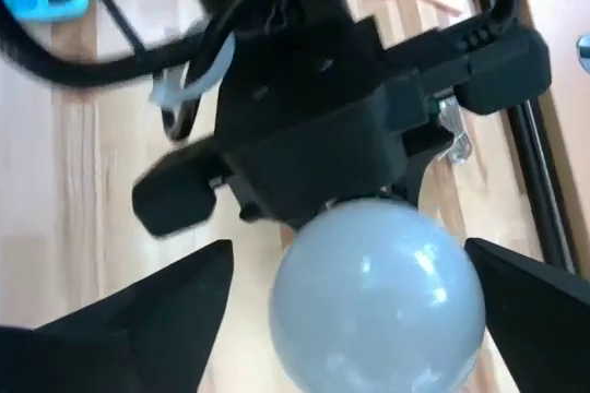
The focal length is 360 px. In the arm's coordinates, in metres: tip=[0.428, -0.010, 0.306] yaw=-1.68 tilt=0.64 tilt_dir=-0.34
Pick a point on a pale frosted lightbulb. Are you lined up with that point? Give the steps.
Pale frosted lightbulb: at (377, 289)
Where the gripper would land if lowered straight down: (360, 257)
Offset right in the image ≈ -0.002 m
Offset up in the image ≈ -0.010 m
Image right, in the arm's axes = (cos(yaw), sin(yaw)) = (cos(-1.68), sin(-1.68)) = (-0.109, -0.994)
Image up, in the arm's axes = (-sin(yaw), cos(yaw)) = (0.994, -0.109)
Move = offset right × image right + offset up × image up = -0.002 × (-0.109, -0.994) + (-0.010) × (0.994, -0.109) = (-0.010, 0.003) m
New position = tip + move = (0.428, -0.010) + (-0.010, 0.003) = (0.418, -0.007) m
Distance to move = √((-0.010)² + 0.003²) = 0.010 m
Lined up (within 0.02 m)? 0.010 < 0.02, so yes
